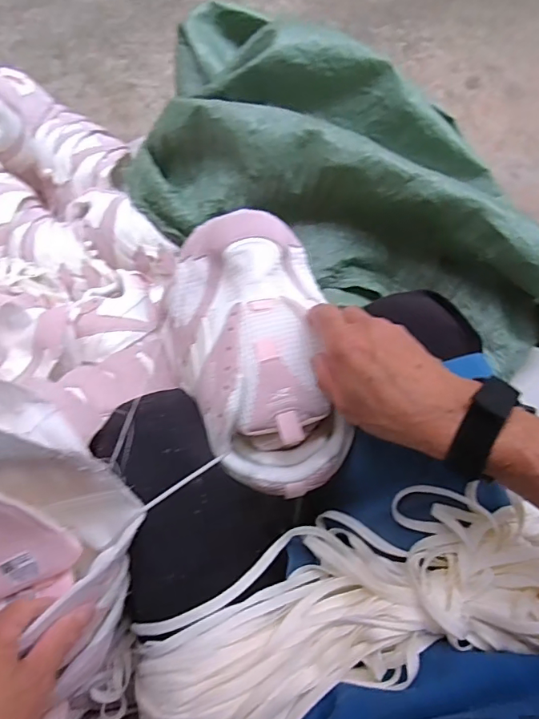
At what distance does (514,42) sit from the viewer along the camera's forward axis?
101.0 centimetres

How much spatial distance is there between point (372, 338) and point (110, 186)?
0.686 m

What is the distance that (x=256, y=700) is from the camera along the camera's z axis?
0.314m

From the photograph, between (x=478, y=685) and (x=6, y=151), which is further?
(x=6, y=151)

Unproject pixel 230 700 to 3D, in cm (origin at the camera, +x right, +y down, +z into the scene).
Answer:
(-2.7, 23.8, 31.4)

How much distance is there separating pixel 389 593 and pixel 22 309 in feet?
1.808

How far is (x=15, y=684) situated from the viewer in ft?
0.880

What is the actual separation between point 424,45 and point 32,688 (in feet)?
4.010

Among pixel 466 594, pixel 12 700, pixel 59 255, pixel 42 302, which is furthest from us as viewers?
pixel 59 255

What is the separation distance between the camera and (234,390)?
1.172ft

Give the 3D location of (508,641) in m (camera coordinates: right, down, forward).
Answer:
(0.158, 0.186, 0.292)

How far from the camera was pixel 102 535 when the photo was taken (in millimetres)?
359

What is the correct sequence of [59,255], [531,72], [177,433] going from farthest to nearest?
[531,72] > [59,255] > [177,433]

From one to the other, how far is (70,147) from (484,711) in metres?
0.925

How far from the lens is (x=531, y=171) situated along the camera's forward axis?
36.11 inches

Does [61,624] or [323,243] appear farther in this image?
[323,243]

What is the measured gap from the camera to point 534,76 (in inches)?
38.22

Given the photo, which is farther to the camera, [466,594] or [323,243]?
[323,243]

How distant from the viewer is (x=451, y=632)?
296 mm

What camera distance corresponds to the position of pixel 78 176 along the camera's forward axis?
2.789 feet

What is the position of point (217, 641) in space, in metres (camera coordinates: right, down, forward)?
(-0.038, 0.208, 0.335)

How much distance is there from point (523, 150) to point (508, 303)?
394 mm

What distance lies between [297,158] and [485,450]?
1.770 feet
